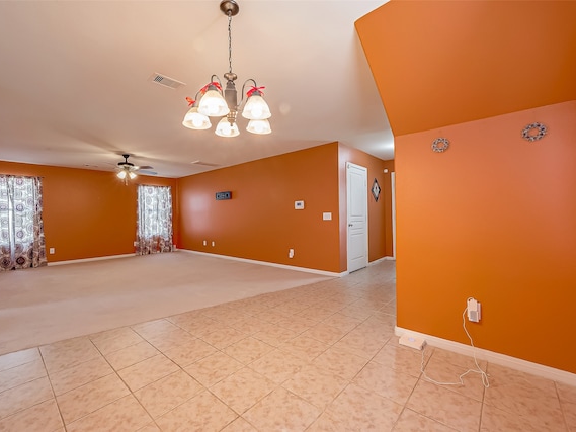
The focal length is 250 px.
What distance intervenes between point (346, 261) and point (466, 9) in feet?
12.8

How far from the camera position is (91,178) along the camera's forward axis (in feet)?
21.6

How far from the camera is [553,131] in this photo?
6.03 feet

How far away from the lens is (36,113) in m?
3.01

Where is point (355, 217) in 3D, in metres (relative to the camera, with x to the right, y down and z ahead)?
(1.37, 0.02, 5.18)

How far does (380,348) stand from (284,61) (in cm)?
264

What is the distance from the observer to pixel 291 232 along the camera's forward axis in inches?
209

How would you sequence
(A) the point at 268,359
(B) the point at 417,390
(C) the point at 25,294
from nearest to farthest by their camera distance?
(B) the point at 417,390 → (A) the point at 268,359 → (C) the point at 25,294

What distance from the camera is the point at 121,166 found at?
16.6ft

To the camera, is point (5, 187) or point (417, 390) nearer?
point (417, 390)

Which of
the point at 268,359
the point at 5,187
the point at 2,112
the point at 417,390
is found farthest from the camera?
the point at 5,187

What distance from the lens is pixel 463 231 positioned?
2.16 metres

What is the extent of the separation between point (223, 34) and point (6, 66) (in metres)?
1.99

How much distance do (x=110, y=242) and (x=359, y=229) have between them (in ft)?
22.3

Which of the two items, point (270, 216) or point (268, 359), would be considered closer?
point (268, 359)

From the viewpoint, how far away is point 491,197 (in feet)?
6.71

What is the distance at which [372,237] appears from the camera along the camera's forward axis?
5.86 metres

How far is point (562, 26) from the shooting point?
1.49 m

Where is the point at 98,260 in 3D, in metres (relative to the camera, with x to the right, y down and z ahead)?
(-5.18, 1.22, 6.57)

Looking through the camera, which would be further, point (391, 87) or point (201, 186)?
point (201, 186)

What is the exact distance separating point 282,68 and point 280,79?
18 centimetres

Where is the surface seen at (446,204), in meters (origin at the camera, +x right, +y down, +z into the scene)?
(1.37, -0.10, 2.23)

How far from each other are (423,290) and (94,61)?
355 cm
